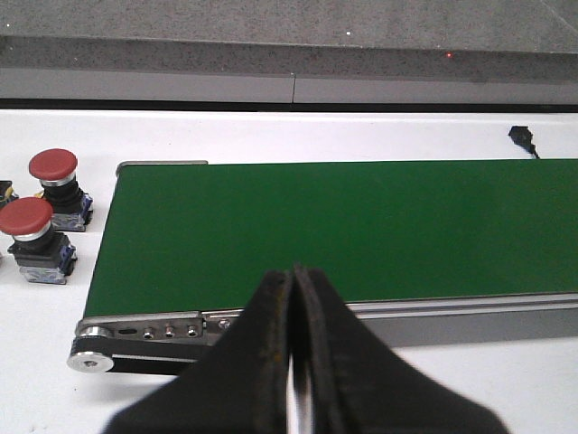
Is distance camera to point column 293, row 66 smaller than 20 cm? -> no
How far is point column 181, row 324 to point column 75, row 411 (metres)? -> 0.104 m
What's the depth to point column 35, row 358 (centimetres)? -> 33.6 cm
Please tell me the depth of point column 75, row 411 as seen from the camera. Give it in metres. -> 0.314 m
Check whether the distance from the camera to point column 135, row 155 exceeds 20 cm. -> yes
